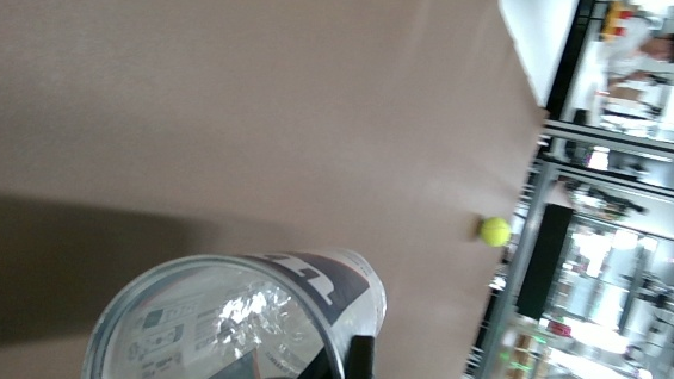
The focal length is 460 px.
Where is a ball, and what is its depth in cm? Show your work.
Position in the image: (494, 230)
Opposite edges: (480, 231), (511, 231)
Apparent span = 511 - 480 = 31 px
Physical span ≈ 6.9 cm
Depth = focal length · physical span / apparent span = 460 · 6.9 / 31 = 102.4 cm
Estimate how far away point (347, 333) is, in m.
0.150
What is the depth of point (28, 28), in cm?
20.8
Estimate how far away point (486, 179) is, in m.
1.008
